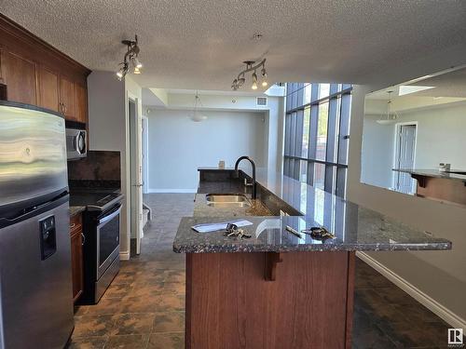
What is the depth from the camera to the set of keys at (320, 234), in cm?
138.0
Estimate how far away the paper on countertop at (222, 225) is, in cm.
147.4
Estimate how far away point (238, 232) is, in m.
1.37
